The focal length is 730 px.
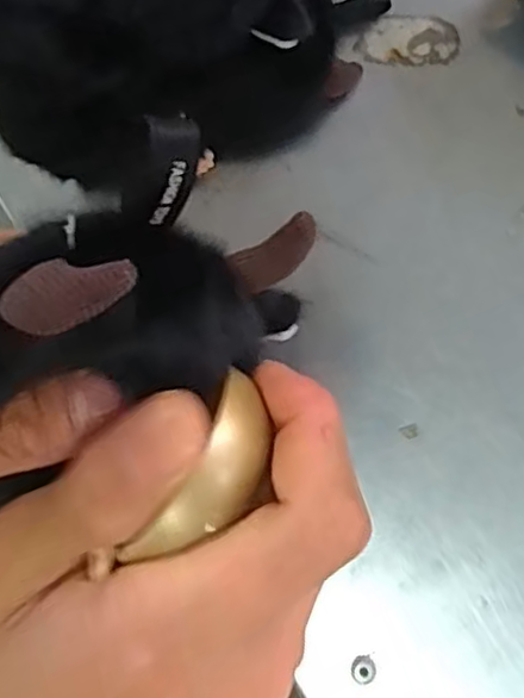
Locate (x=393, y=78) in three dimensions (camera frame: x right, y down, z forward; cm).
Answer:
(5.5, -11.3, 28.6)

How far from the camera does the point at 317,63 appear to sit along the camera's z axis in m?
0.265

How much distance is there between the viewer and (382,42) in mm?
287

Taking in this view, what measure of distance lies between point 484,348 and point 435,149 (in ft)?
0.269

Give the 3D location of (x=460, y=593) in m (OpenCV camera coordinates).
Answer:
(0.075, 0.088, 0.286)

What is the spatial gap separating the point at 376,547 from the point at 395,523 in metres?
0.011

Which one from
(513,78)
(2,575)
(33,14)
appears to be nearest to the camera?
(2,575)

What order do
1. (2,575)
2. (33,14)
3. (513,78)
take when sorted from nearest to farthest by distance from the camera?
1. (2,575)
2. (33,14)
3. (513,78)

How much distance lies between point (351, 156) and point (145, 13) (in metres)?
0.103

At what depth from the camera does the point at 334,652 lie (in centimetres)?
29.0

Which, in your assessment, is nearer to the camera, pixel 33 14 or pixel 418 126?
pixel 33 14

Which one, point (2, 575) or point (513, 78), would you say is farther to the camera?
point (513, 78)

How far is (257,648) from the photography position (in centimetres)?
16.8

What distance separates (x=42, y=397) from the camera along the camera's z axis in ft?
0.592

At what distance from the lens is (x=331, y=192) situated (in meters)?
0.285

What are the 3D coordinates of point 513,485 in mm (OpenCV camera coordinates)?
(96, 50, 282)

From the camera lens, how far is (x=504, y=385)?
0.929 feet

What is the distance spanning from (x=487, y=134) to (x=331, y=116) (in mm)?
65

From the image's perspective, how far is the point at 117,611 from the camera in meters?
0.160

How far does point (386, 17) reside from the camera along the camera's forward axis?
0.285 metres

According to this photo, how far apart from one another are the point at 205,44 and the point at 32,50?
55 millimetres
